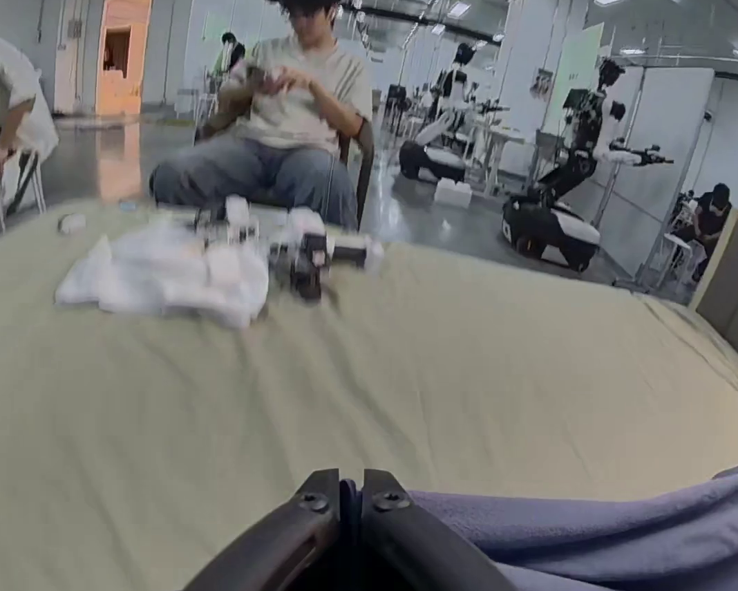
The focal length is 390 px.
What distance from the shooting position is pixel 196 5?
4908 mm

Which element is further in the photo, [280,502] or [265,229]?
[265,229]

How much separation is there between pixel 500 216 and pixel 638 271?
4.354 ft

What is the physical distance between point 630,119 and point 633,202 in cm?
80.5

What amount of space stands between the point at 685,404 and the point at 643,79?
3.40m

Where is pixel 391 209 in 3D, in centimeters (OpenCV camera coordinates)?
(17.2, -64.9, 291.9)

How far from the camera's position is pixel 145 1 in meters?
4.69

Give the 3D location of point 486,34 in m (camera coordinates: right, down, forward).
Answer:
(2.062, -4.491, 5.631)

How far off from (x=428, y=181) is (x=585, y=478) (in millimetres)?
3777

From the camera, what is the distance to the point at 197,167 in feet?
3.14

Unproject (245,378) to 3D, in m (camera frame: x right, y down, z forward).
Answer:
(-0.147, 0.099, 0.446)

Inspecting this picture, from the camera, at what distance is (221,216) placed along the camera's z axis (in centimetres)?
67.4

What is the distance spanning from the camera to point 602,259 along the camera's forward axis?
3009 millimetres

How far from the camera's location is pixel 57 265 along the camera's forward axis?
564mm

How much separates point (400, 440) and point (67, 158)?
14.310 ft

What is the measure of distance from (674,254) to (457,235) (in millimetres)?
2170

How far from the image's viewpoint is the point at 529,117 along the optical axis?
16.741 ft

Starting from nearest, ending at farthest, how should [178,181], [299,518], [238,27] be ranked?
[299,518], [178,181], [238,27]

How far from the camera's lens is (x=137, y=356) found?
0.43m

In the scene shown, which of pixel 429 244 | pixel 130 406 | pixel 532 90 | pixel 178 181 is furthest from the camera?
pixel 532 90

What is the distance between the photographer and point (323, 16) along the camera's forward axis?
115.1cm

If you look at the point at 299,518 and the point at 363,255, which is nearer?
the point at 299,518

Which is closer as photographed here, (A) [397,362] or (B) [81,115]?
(A) [397,362]
